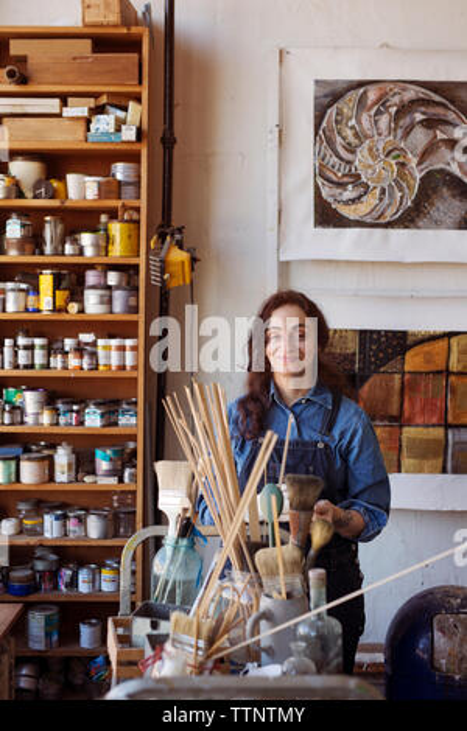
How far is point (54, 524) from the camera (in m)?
3.260
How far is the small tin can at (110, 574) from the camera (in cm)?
325.8
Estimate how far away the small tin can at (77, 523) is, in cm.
328.0
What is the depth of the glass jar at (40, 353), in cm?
326.2
